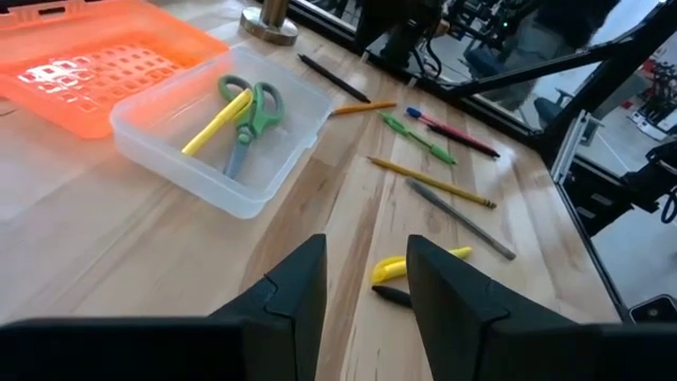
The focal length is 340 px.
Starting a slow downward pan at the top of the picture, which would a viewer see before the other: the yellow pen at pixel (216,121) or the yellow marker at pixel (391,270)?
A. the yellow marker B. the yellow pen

B. the yellow pen

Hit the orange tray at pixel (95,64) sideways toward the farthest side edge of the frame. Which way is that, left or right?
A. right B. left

A. right

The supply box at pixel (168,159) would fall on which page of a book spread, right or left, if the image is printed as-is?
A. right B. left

B. left

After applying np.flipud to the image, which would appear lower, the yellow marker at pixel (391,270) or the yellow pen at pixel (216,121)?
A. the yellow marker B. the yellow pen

B. the yellow pen

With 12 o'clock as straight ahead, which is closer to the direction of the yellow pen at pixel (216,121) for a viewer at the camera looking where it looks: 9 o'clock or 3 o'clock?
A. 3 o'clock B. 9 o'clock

B. 9 o'clock

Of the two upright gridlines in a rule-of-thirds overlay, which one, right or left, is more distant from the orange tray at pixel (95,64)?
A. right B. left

A. right

